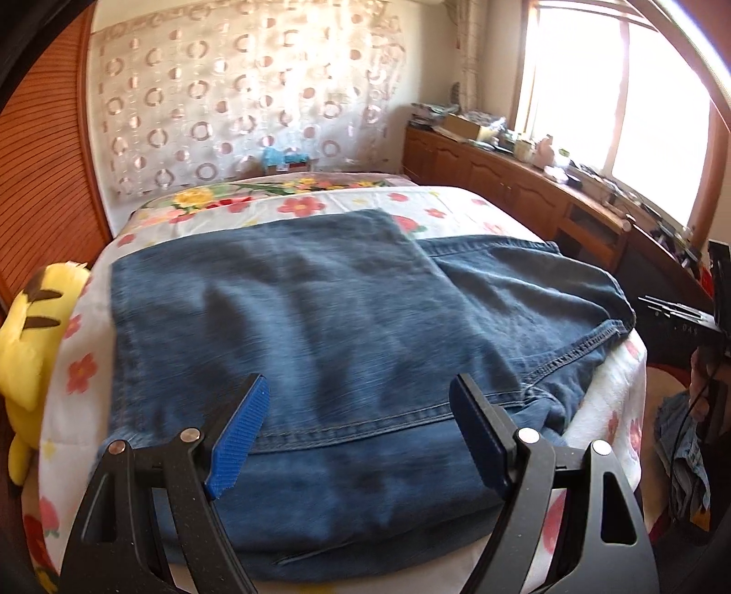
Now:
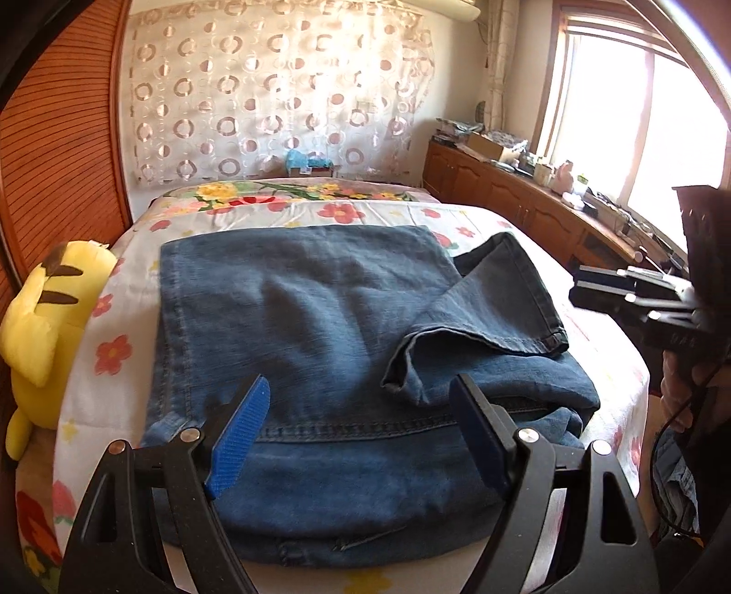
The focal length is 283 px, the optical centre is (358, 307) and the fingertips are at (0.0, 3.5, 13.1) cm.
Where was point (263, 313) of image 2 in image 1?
[205, 320]
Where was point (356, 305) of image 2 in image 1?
[301, 301]
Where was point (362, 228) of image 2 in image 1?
[311, 219]
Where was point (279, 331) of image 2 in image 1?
[219, 337]
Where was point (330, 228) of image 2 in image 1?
[275, 224]
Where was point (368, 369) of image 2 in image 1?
[309, 371]
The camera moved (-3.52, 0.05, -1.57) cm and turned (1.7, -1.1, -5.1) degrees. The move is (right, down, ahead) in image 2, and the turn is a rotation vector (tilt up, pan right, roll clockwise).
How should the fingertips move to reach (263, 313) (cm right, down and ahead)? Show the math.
Match in image 1: (205, 320)
Lens distortion: too large to triangulate
Depth by eye ≈ 18.7 cm
Right of the camera ≈ -6.5 cm
Down from the camera ≈ 0.4 cm
Offset = (right, down, depth) − fingertips = (-6.5, 0.4, 18.7) − (0.0, 3.5, 13.1) = (-6.5, -3.1, 5.6) cm
Between the fingers? no
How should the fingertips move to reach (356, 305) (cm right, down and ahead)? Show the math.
Match in image 1: (301, 301)
Lens distortion: small
Corrected for the turn = (301, 301) rotated by (-1.7, 1.1, 5.1) degrees = (307, 305)
Parallax in x = 307 − 356 = -49 px
Pixels from centre = 307 − 358 = -51 px
Depth = (focal length × move right − pixels from centre × move ahead) / parallax = (283 × (-3.52) − (-51) × (-1.57)) / (-49) = (-996.16 − 80.07) / (-49) = -1076.23 / (-49) = 22.0 cm
Right of the camera = (x − centre x) × depth / focal length = (356 − 358) × 22.0 / 283 = -0.2 cm
Down from the camera = (y − centre y) × depth / focal length = (305 − 307) × 22.0 / 283 = -0.2 cm
Offset = (right, down, depth) − fingertips = (-0.2, -0.2, 22.0) − (0.0, 3.5, 13.1) = (-0.2, -3.7, 8.9) cm
Between the fingers? no
